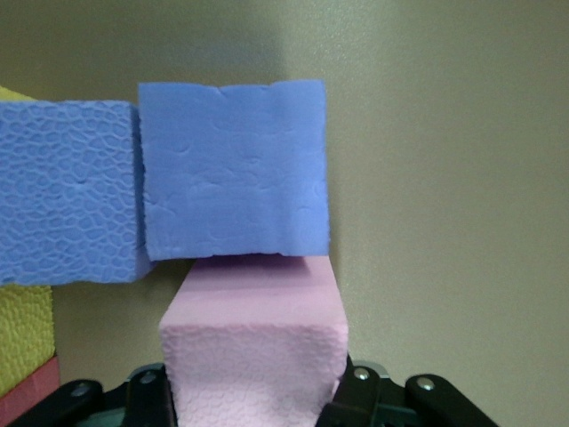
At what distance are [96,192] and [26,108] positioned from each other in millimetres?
34

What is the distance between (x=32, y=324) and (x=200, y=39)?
157 mm

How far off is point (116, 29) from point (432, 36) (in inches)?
6.28

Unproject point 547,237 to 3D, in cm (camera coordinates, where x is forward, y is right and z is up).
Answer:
(19.4, 14.8, -1.3)

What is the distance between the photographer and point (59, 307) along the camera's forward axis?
0.563 ft

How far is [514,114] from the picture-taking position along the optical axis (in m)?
0.19

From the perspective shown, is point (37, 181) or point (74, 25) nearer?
point (37, 181)

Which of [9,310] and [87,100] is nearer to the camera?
[9,310]

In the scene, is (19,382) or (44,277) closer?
(44,277)

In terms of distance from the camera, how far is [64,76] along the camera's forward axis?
16.4cm

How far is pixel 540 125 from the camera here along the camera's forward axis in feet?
0.62

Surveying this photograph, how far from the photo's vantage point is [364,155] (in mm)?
181

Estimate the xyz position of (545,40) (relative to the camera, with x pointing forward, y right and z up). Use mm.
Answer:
(185, 140, 95)

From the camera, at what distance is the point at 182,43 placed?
0.551ft

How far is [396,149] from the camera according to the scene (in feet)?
0.60

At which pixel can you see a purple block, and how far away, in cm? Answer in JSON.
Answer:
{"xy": [233, 169], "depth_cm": 11.5}

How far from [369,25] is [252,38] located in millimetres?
61

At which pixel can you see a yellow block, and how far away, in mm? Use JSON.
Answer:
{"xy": [22, 338], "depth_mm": 152}

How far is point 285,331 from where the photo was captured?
0.347 feet

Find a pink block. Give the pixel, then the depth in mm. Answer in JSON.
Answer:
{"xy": [253, 347], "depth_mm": 107}
